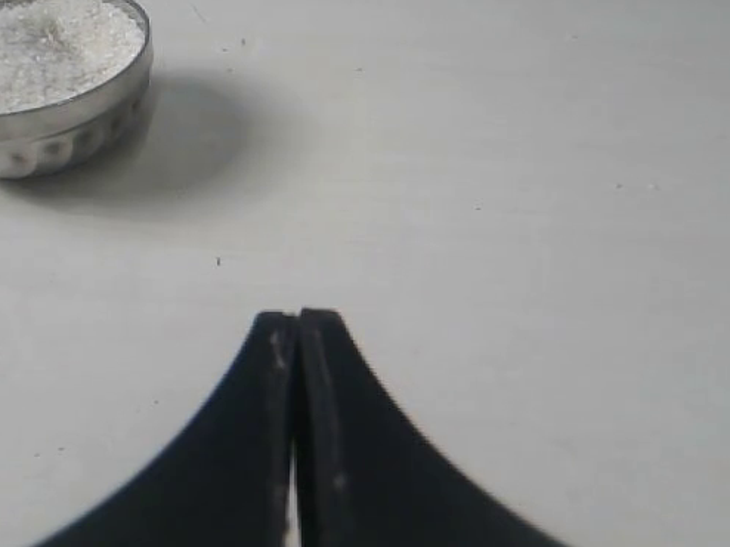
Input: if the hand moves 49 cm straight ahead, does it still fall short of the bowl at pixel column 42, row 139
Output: No.
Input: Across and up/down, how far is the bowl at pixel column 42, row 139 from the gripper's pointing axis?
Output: Move 4.8 in left and 1.5 in down.
